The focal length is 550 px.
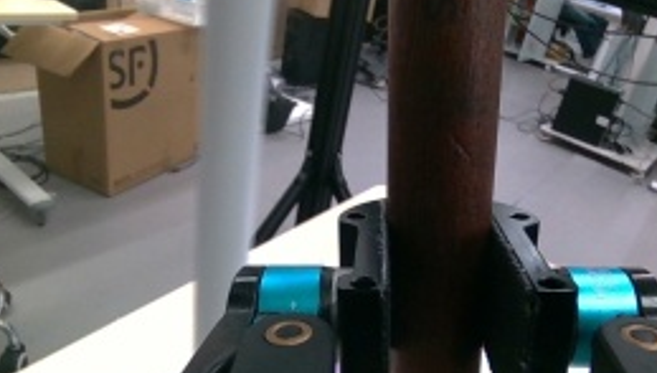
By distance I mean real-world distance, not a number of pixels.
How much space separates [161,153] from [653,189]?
2.51m

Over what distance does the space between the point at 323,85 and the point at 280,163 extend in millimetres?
893

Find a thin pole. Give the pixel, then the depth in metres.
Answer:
(234, 110), 0.165 metres

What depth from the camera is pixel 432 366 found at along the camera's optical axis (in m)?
0.09

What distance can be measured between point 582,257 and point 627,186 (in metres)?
1.01

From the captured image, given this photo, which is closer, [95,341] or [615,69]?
[95,341]

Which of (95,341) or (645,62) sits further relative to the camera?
(645,62)

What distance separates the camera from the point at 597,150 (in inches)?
120.38

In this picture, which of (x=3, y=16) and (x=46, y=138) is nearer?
(x=3, y=16)

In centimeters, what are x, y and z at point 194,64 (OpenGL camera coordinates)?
(-48.4, 44.1, -210.1)

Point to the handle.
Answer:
(447, 158)

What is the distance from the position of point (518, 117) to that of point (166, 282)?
261.3 centimetres

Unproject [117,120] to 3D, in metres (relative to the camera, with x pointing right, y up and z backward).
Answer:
(-0.676, 0.210, -1.875)

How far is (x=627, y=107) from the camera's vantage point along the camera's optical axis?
10.241ft

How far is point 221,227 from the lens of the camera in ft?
0.59

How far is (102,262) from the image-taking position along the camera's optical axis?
166.3 cm

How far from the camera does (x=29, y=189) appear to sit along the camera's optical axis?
1823mm

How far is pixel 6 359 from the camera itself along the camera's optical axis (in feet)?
4.07

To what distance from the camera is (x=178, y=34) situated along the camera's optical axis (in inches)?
77.75
